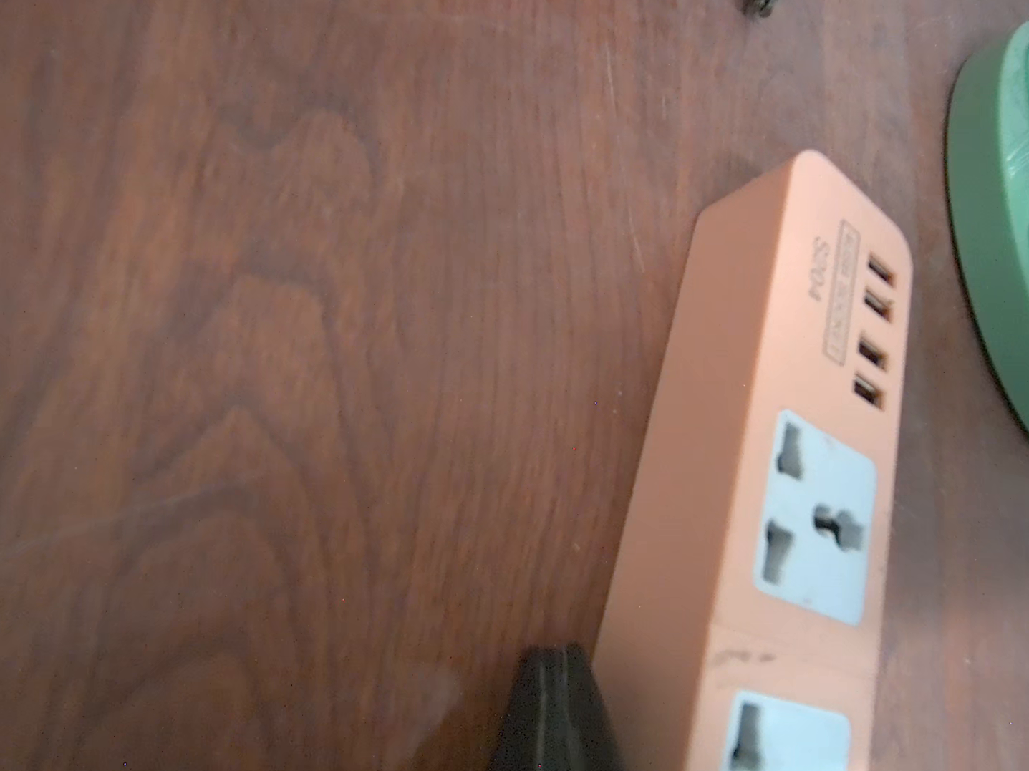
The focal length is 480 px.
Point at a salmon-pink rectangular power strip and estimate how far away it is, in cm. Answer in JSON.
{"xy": [741, 627], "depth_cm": 8.0}
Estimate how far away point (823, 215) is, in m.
0.106
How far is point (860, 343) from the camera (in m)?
0.107
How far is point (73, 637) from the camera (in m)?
0.066
